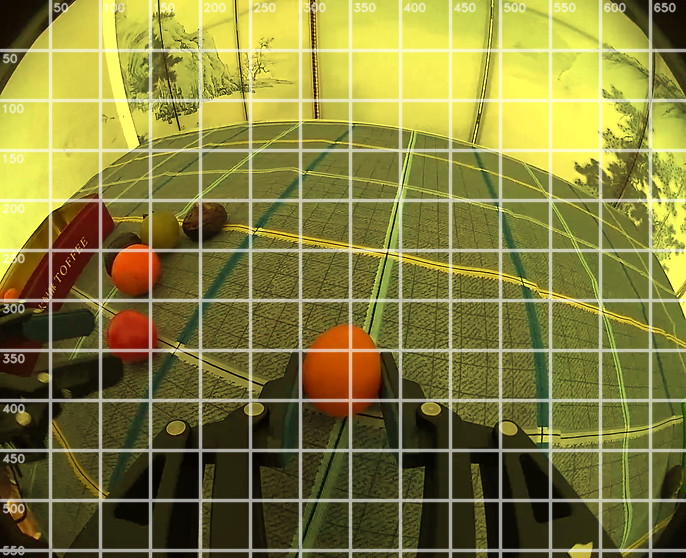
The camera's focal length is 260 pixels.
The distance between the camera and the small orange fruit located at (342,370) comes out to 9.7 cm.
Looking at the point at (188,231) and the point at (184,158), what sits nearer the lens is the point at (188,231).
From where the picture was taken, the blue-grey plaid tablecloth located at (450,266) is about 17.2 cm away.
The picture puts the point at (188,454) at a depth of 5.5 cm.
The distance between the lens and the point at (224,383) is 12.0 cm.
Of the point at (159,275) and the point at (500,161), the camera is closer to the point at (159,275).
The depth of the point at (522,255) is 18.2 cm.
